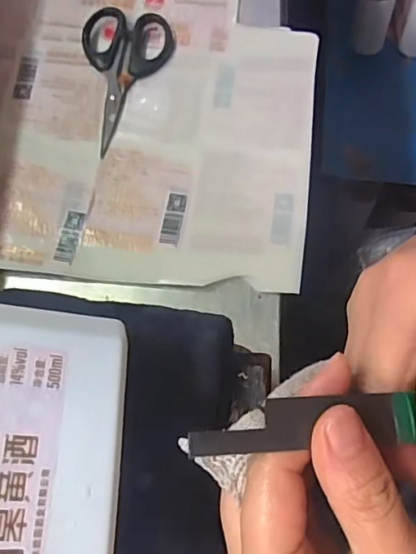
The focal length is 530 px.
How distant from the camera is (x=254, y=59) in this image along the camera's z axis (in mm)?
421

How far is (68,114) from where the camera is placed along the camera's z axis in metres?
0.42

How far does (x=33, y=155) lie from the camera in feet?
1.35

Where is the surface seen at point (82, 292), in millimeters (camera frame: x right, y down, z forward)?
(-83, 14, 370)

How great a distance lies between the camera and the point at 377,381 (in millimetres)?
168

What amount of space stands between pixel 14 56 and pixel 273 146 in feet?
0.70

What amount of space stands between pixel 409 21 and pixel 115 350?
2.604 feet

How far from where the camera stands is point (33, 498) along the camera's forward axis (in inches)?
6.64

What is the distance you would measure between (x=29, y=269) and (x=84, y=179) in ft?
0.26

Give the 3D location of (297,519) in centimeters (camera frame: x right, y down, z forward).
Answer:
(2.6, 7.2, 14.4)

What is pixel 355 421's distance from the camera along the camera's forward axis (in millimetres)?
146

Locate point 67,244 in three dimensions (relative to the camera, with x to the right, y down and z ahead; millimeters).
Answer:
(-95, -18, 385)

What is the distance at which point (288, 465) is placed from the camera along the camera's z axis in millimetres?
150

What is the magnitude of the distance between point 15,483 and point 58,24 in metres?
0.39

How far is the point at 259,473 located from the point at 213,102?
0.32 meters

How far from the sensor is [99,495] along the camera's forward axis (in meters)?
0.17

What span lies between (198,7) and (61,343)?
0.35m

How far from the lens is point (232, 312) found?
13.78 inches
